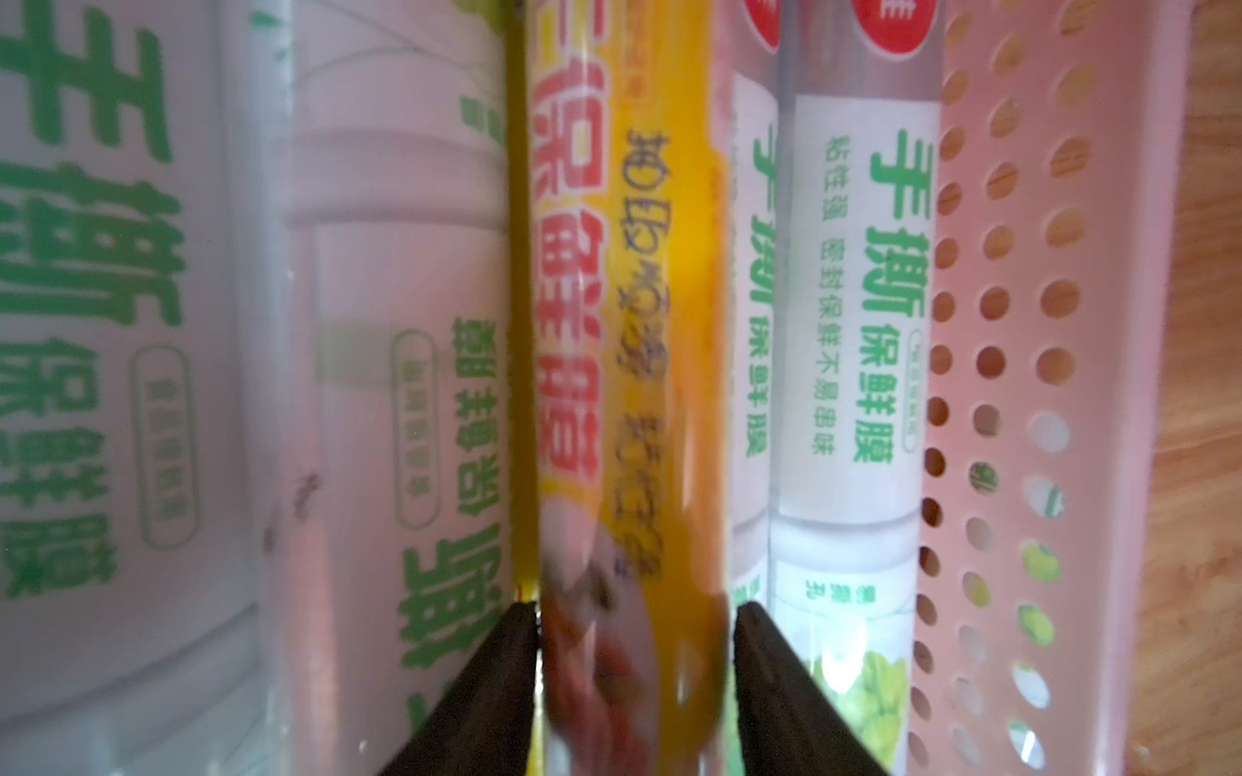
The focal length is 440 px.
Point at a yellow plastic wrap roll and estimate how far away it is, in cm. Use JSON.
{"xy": [627, 66], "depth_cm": 6.5}
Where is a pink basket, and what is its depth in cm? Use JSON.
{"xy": [1063, 76], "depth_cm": 9.8}
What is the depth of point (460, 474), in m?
0.07
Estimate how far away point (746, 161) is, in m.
0.10
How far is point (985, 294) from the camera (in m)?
0.12
